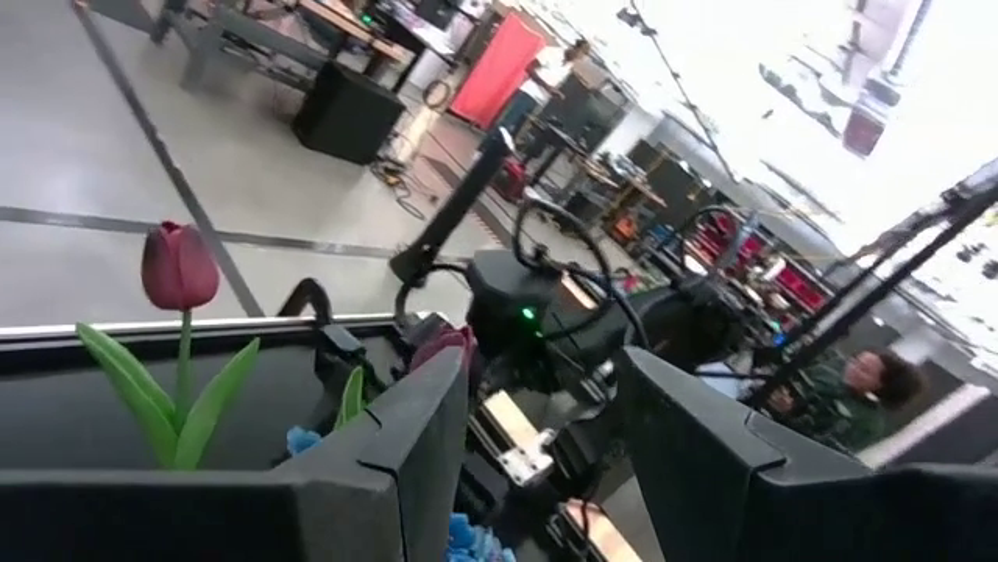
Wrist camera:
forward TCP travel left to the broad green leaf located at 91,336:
14.2 cm
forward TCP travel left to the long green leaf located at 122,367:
14.1 cm
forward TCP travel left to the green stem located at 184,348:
15.8 cm
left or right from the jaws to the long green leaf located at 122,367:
left
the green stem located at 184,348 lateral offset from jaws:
19.1 cm left
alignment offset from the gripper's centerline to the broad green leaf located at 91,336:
22.9 cm left, 6.1 cm down
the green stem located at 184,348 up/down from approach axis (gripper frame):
7.6 cm down
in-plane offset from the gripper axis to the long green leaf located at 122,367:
21.6 cm left, 7.9 cm down
